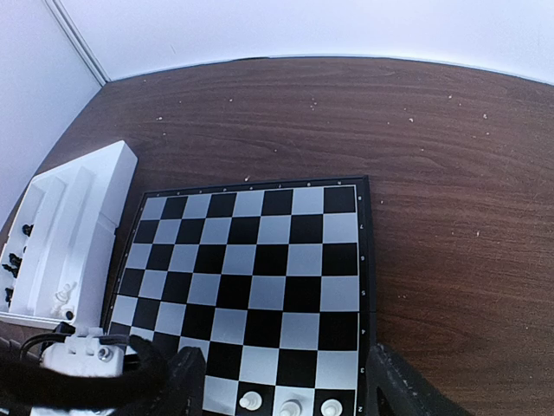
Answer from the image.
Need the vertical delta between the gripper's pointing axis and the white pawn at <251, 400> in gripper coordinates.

Looks like 134 mm down.

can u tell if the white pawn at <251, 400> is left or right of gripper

I'd say left.

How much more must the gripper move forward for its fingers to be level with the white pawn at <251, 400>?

Around 56 mm forward.

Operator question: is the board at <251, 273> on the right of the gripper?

no

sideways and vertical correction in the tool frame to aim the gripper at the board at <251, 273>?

Go 30 mm left and 76 mm down.

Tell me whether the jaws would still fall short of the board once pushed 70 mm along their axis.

yes

